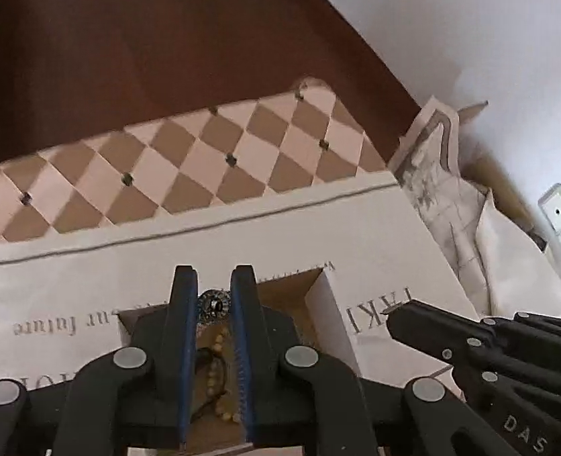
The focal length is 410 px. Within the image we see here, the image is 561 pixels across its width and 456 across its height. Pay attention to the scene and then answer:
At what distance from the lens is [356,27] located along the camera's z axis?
4.160 ft

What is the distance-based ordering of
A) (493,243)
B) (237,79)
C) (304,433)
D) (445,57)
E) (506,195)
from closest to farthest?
(304,433)
(493,243)
(506,195)
(445,57)
(237,79)

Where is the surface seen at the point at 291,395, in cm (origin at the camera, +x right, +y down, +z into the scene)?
(0.3, 3.2, 7.4)

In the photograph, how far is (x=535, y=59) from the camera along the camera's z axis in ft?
2.352

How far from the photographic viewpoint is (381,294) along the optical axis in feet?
1.399

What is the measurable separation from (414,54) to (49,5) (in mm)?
1342

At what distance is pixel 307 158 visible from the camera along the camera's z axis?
1.616 ft

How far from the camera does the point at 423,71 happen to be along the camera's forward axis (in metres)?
1.066

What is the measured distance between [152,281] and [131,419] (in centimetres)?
33.6

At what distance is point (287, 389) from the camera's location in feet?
0.248

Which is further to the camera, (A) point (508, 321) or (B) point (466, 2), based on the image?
(B) point (466, 2)

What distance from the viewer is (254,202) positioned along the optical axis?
0.450 metres

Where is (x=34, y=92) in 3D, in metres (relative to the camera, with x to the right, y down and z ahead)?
(-0.732, -0.395, 1.027)

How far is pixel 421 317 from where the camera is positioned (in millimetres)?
191

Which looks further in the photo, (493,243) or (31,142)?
(31,142)

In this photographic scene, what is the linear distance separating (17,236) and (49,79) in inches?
36.89

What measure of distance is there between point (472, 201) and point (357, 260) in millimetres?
554
